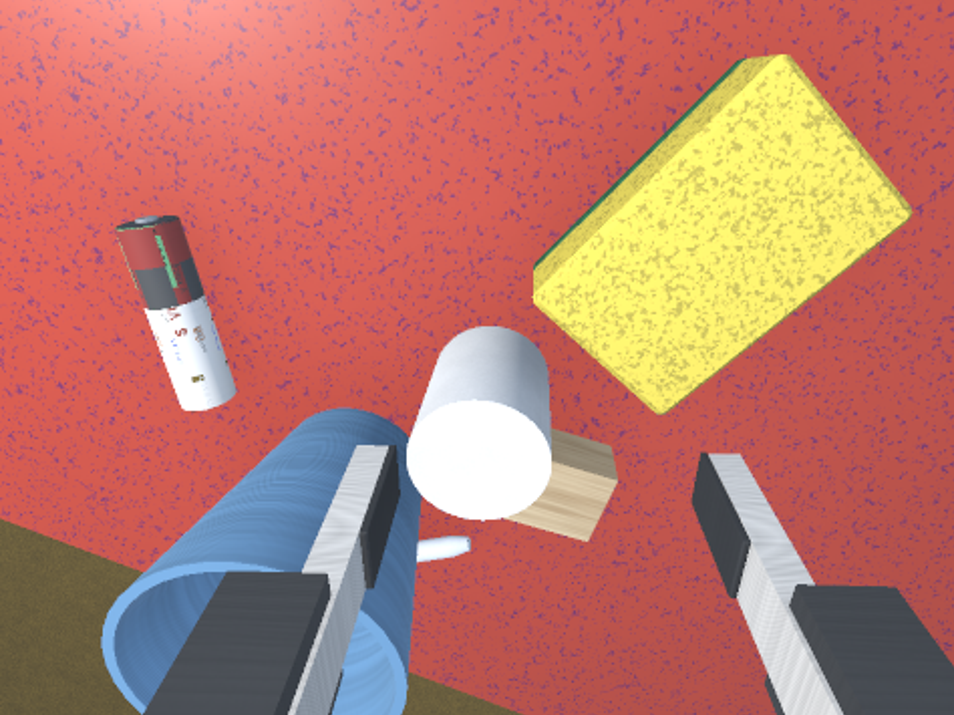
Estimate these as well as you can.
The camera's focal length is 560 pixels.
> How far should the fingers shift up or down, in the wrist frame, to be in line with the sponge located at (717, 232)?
Around 5.9 cm up, I think.
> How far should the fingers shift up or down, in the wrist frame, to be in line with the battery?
Around 2.7 cm up, I think.
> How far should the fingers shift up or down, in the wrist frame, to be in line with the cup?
Around 0.8 cm down, I think.
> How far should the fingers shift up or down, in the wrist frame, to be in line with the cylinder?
Around 0.9 cm up, I think.
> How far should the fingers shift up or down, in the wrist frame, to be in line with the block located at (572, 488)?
Around 3.7 cm down, I think.
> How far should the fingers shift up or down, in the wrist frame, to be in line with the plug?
Around 8.1 cm down, I think.
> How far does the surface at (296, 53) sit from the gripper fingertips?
14.1 cm in a straight line.
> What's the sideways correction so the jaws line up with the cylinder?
From here, 1.7 cm left.
